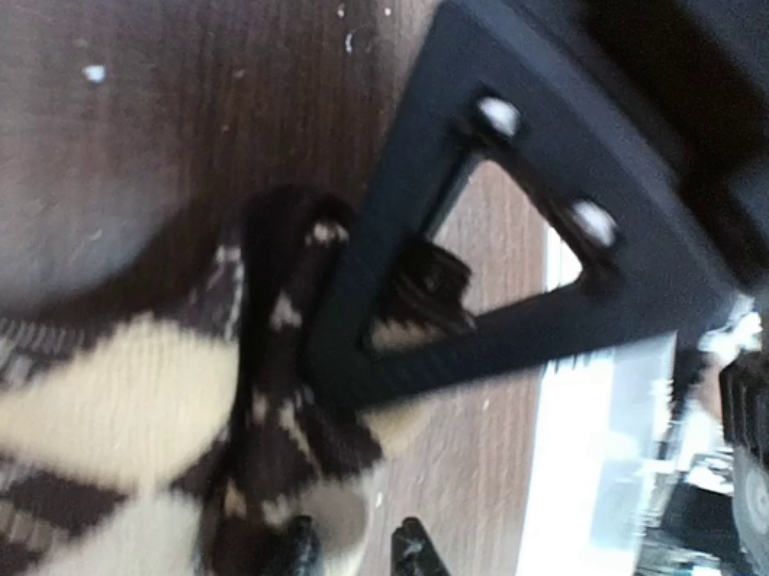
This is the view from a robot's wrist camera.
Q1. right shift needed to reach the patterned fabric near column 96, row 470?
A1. No.

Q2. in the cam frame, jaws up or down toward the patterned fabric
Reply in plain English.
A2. Needs to go up.

